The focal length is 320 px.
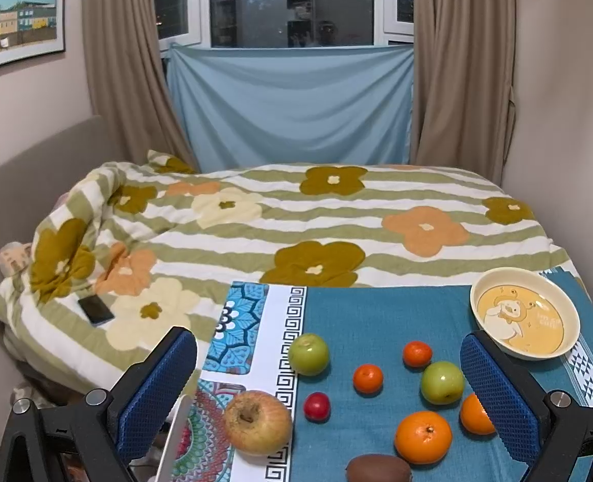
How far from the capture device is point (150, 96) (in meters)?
1.412

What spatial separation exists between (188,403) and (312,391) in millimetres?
153

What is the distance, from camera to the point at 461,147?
145.7cm

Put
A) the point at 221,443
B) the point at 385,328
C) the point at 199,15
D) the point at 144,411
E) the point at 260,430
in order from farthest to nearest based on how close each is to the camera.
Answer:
the point at 199,15, the point at 385,328, the point at 221,443, the point at 260,430, the point at 144,411

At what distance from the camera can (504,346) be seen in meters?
0.327

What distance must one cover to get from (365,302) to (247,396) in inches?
10.05

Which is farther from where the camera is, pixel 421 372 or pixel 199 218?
pixel 199 218

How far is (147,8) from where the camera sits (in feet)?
3.644

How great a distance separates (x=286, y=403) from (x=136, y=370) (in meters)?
0.302

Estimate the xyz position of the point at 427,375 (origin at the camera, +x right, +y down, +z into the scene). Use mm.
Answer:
(146, 155, 313)

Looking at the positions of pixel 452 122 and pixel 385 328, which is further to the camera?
pixel 452 122

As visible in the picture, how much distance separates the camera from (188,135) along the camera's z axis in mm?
1628

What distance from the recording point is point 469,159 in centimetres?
148.1

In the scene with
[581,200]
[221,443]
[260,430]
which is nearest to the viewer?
[260,430]

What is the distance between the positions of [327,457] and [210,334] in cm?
44.9

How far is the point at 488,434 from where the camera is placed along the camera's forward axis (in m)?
0.262

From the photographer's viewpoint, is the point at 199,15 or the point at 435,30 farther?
the point at 199,15

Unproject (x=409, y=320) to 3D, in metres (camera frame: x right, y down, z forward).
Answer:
(0.165, 0.119, 0.434)

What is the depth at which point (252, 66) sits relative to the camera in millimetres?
1424

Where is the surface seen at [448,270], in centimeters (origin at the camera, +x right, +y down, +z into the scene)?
(42.1, 8.3, 79.9)

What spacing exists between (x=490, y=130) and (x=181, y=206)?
1.516 meters

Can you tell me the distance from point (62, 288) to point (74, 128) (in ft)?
2.825

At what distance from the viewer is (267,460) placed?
27.9 cm
